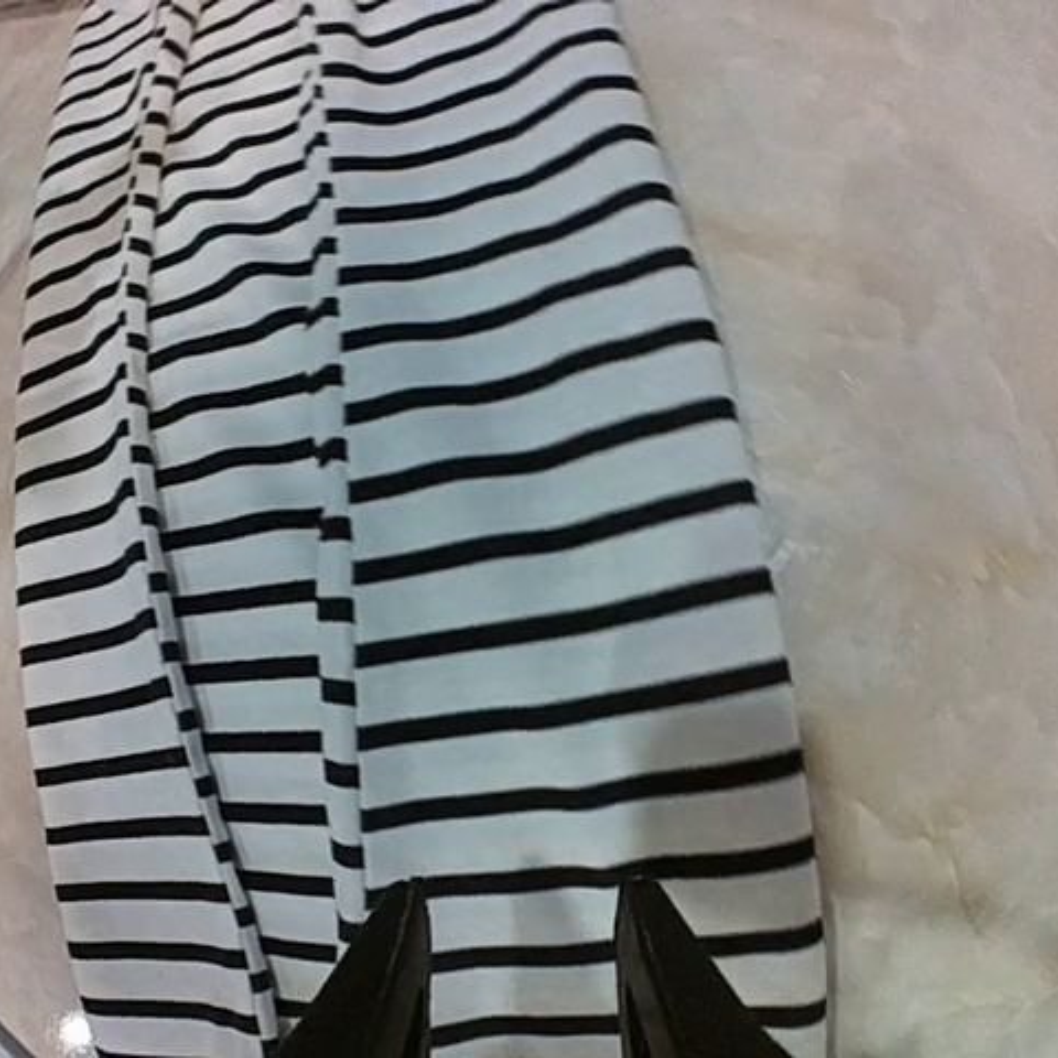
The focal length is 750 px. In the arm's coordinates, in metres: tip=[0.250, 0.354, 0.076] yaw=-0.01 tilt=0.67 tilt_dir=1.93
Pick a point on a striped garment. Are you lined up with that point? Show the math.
Striped garment: at (400, 594)
Going straight down, the gripper lands at: (599, 822)
Offset right in the image ≈ -0.044 m
Offset up in the image ≈ 0.052 m
Image right, in the arm's axes = (cos(yaw), sin(yaw)) = (cos(-0.01), sin(-0.01)) = (1.000, -0.010)
Image up, in the arm's axes = (-sin(yaw), cos(yaw)) = (0.010, 1.000)
Move = offset right × image right + offset up × image up = -0.044 × (1.000, -0.010) + 0.052 × (0.010, 1.000) = (-0.043, 0.052) m
Target = tip + move = (0.250, 0.354) + (-0.043, 0.052) = (0.207, 0.406) m
Length of the move = √((-0.043)² + 0.052²) = 0.067 m
Lined up (within 0.02 m)? 0.067 ≥ 0.02, so no
